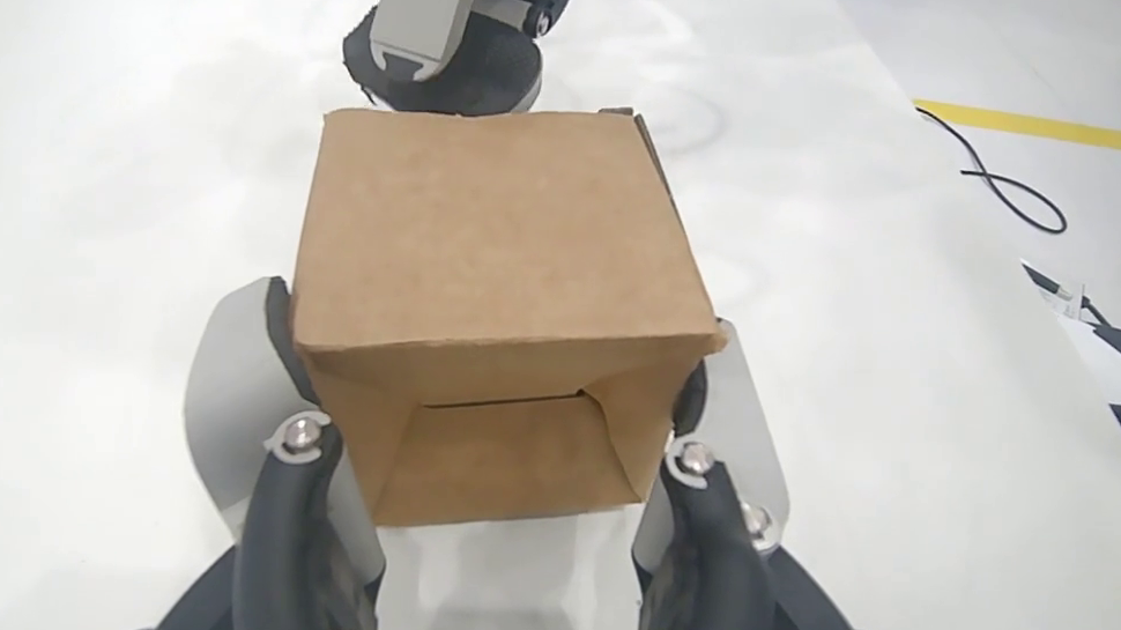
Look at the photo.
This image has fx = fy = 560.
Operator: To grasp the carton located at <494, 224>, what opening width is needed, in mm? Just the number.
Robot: 75
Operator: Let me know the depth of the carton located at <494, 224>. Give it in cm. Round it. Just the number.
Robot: 11
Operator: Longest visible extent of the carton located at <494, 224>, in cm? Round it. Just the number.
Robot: 11
